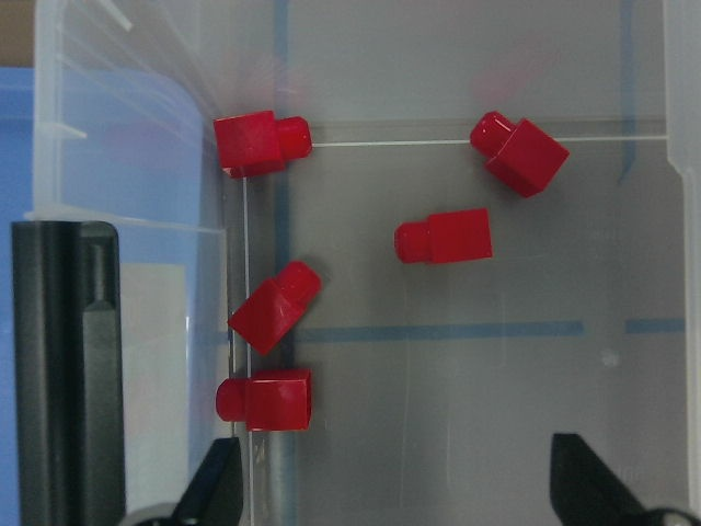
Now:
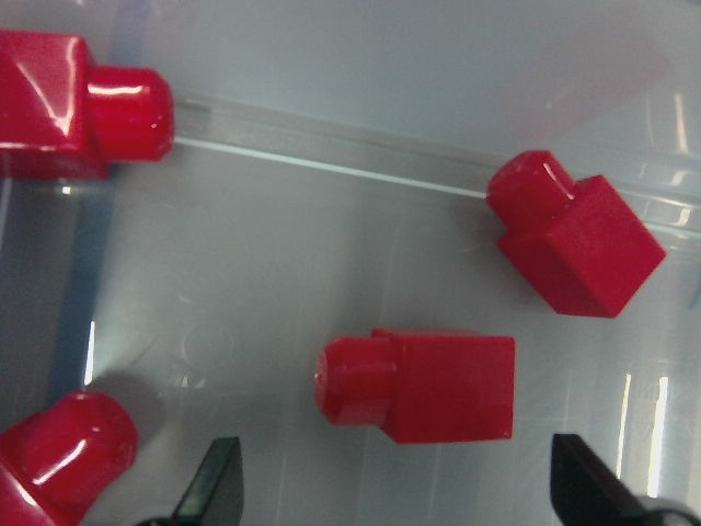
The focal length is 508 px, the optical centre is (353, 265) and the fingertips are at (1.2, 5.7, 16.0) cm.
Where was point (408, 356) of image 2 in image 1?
[433, 224]
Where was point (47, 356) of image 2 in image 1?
[273, 251]
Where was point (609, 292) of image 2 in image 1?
[537, 178]
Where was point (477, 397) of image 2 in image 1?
[470, 239]
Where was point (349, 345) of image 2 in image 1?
[406, 226]
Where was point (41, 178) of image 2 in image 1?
[258, 174]
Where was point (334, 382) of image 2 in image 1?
[401, 243]
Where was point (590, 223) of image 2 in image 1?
[523, 143]
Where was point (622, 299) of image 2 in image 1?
[545, 181]
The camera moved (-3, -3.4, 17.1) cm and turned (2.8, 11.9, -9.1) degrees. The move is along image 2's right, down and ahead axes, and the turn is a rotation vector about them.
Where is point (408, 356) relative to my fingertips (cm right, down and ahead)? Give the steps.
Same point in image 1: (433, 224)
Lens distortion: small
With the camera's turn undone = (433, 224) rotated by (-2.8, -11.9, 9.1) degrees = (331, 254)
Shift in y = 254 - 356 = -102 px
Pixels from centre = 254 - 265 = -11 px
Depth = (focal length · move down - pixels from centre · move ahead) / shift = (508 · (-3.4) - (-11) · 17.1) / (-102) = (-1727.2 - (-188.1)) / (-102) = -1539.1 / (-102) = 15.1 cm
Right of the camera = (x - centre x) · depth / focal length = (408 - 353) · 15.1 / 508 = 1.6 cm
Down from the camera = (y - centre y) · depth / focal length = (356 - 265) · 15.1 / 508 = 2.7 cm
From the fingertips = (right, down, depth) - fingertips = (1.6, 2.7, 15.1) - (1.2, 5.7, 16.0) = (0.4, -3.0, -0.9) cm
Between the fingers? no
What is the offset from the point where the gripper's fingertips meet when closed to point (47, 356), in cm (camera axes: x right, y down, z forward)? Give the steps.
Same point in image 1: (273, 251)
Lens distortion: small
With the camera's turn undone = (273, 251) rotated by (-2.8, -11.9, 9.1) degrees = (162, 254)
Shift in x = 162 - 47 = 115 px
Pixels from centre = 162 - 353 = -191 px
Depth = (focal length · move right - pixels from centre · move ahead) / shift = (508 · (-3) - (-191) · 17.1) / 115 = (-1524 - (-3266.1)) / 115 = 1742.1 / 115 = 15.1 cm
Right of the camera = (x - centre x) · depth / focal length = (47 - 353) · 15.1 / 508 = -9.1 cm
Down from the camera = (y - centre y) · depth / focal length = (356 - 265) · 15.1 / 508 = 2.7 cm
From the fingertips = (right, down, depth) - fingertips = (-9.1, 2.7, 15.1) - (1.2, 5.7, 16.0) = (-10.3, -3.0, -0.9) cm
Between the fingers? no
